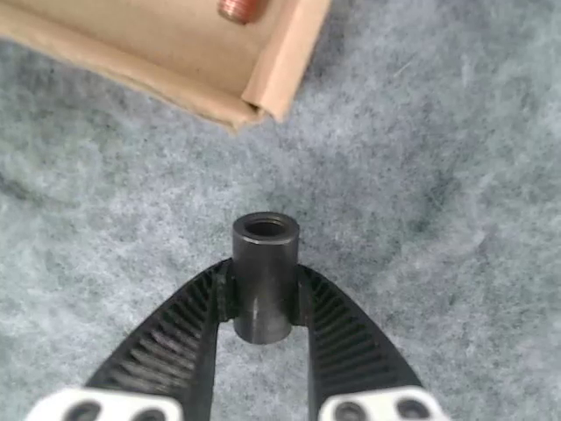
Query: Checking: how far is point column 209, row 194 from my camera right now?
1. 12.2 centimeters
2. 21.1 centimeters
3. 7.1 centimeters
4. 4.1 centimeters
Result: 1.
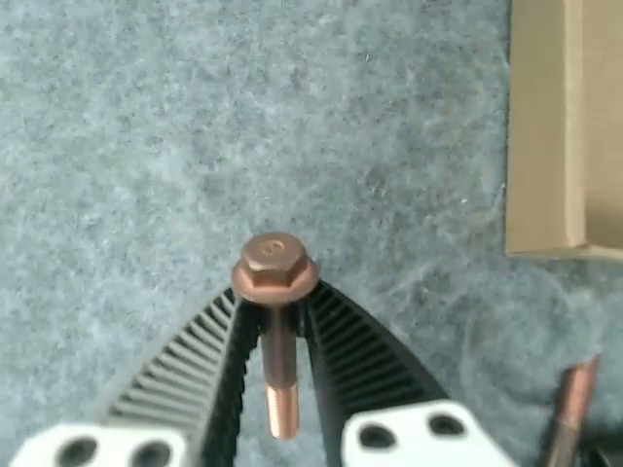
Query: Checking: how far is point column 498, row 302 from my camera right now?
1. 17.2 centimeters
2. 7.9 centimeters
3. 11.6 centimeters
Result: 1.
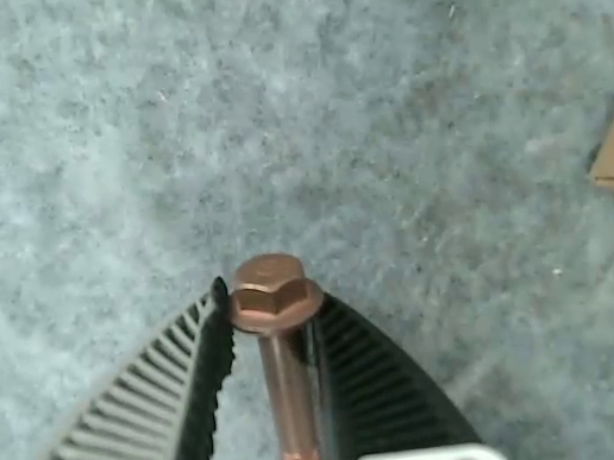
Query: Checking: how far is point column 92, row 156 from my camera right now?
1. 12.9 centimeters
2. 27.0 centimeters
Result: 1.
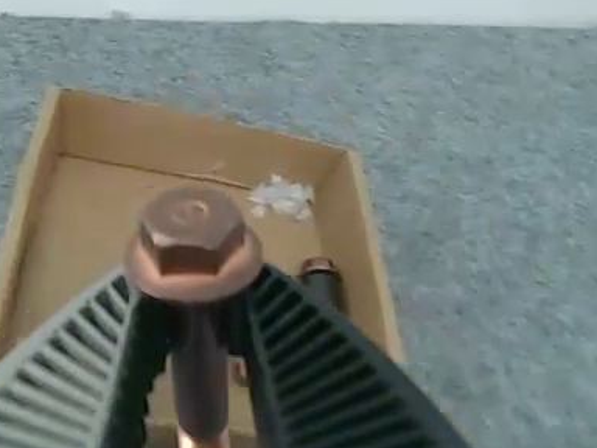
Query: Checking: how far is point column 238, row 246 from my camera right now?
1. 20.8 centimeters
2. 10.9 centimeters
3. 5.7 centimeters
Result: 2.
